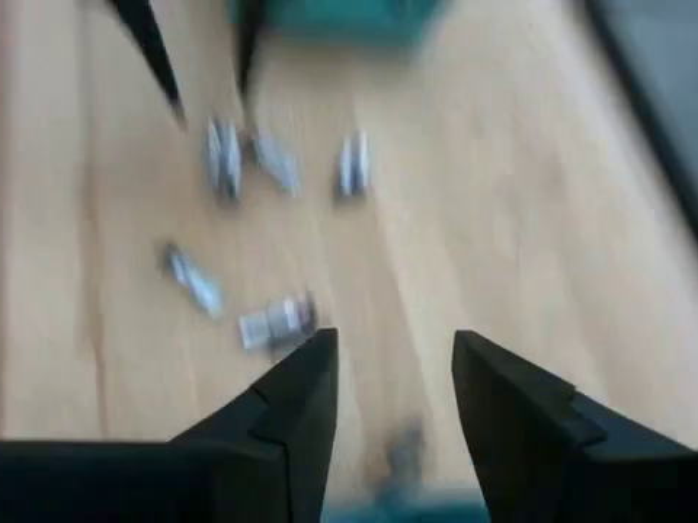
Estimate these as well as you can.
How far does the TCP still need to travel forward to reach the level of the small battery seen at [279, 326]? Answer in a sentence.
The small battery seen at [279, 326] lies ahead of the gripper tips, along the gripper axis, by 6 inches.
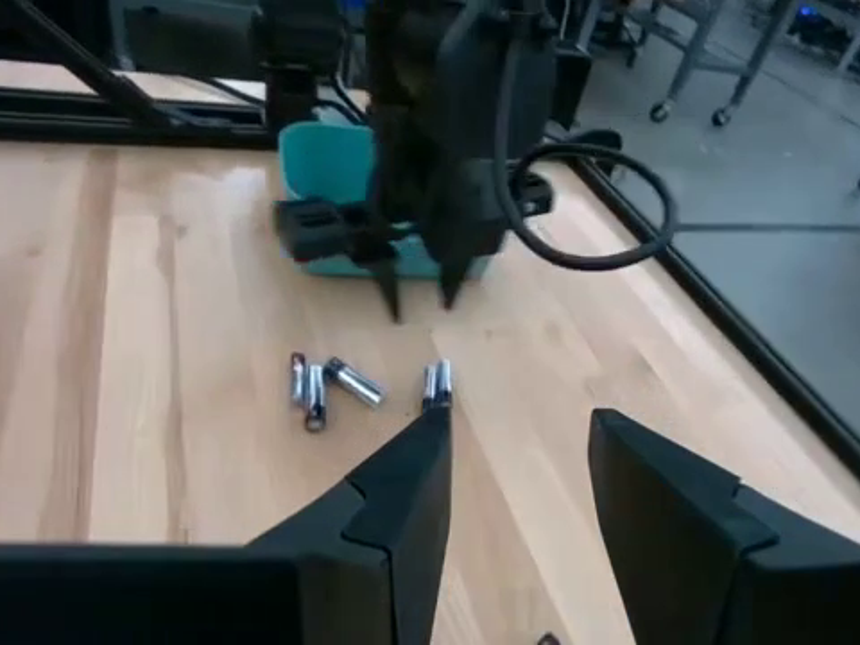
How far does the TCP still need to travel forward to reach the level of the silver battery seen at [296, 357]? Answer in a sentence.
The silver battery seen at [296, 357] lies ahead of the gripper tips, along the gripper axis, by 11 inches.
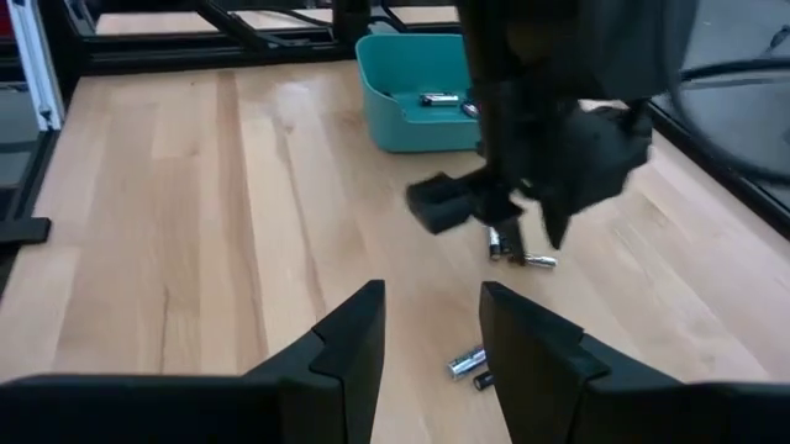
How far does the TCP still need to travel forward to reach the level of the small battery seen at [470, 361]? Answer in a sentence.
The small battery seen at [470, 361] lies ahead of the gripper tips, along the gripper axis, by 6 inches.
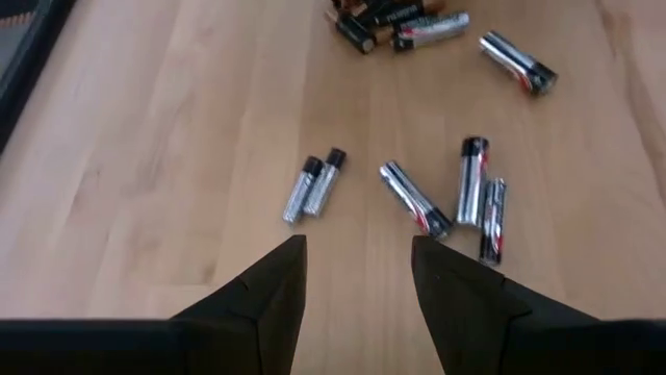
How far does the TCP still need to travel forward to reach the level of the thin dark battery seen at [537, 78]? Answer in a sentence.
The thin dark battery seen at [537, 78] lies ahead of the gripper tips, along the gripper axis, by 4 inches.
